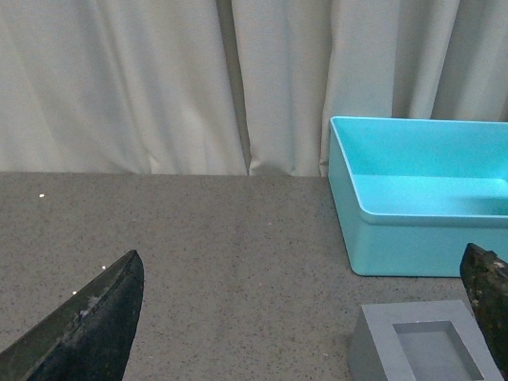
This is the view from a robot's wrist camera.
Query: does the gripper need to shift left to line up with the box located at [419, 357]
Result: No.
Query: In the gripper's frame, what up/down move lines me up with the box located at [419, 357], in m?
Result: 0.197 meters down.
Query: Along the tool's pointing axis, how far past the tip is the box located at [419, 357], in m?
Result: 0.112 meters.
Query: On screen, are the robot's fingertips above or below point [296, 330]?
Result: Above.
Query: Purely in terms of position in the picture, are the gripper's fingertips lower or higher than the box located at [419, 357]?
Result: Higher.
